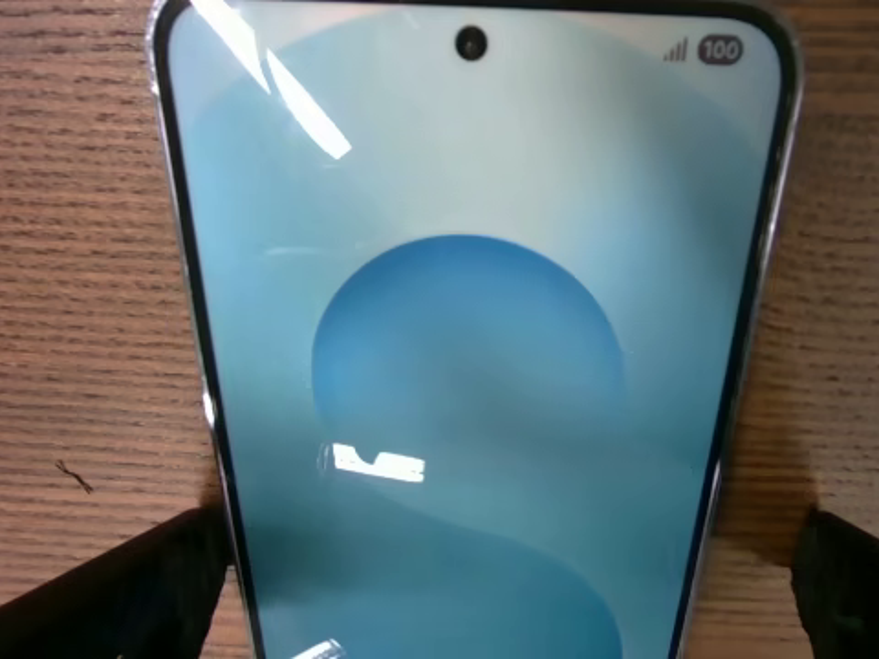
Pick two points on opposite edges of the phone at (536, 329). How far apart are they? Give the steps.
Physical size ≈ 7.5 cm
Opposite edges: (196, 329), (749, 329)
Size in the image = 749 - 196 = 553 px
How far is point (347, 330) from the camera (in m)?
0.08
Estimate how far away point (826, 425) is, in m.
0.09
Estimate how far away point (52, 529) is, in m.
0.10
